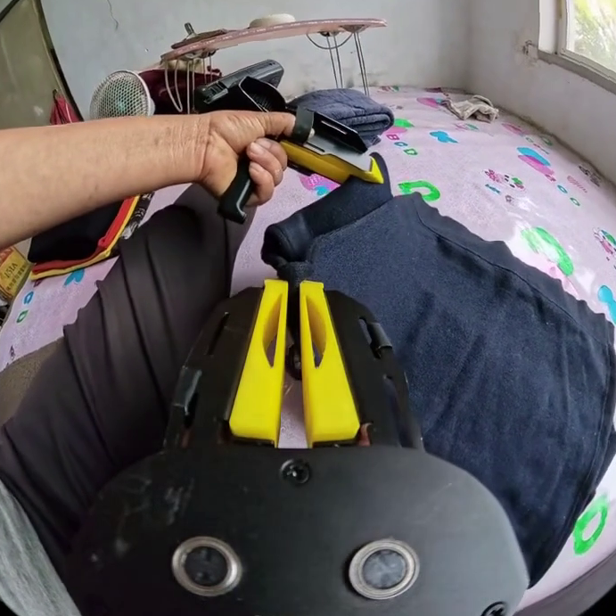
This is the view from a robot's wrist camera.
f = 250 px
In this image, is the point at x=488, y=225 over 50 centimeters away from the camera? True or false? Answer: true
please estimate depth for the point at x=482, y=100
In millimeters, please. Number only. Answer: 1625
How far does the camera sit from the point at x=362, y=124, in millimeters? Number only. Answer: 1039
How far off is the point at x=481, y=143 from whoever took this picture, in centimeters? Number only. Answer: 127.8
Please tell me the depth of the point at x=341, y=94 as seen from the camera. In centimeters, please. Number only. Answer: 112.7
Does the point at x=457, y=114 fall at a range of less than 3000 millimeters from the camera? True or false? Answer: true
